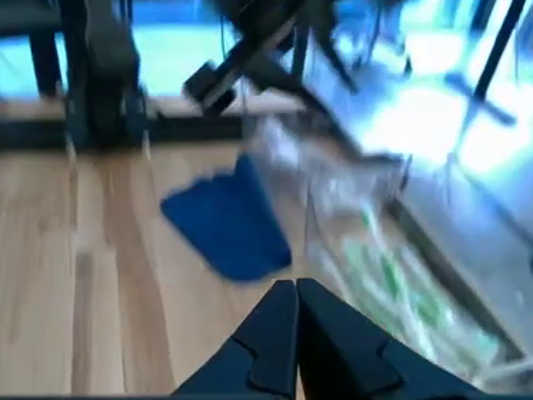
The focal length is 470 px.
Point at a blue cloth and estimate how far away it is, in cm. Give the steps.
Pixel: (217, 210)
Endpoints: (196, 248), (271, 206)
Size in pixels = sqrt((271 - 196)^2 + (248 - 206)^2) = 86 px
Physical size ≈ 11.0 cm
Distance = focal length * physical size / size in pixels = 470 * 11.0 / 86 = 60.1 cm
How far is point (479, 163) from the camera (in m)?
2.582
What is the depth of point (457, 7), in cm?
394.6
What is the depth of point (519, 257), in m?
1.981
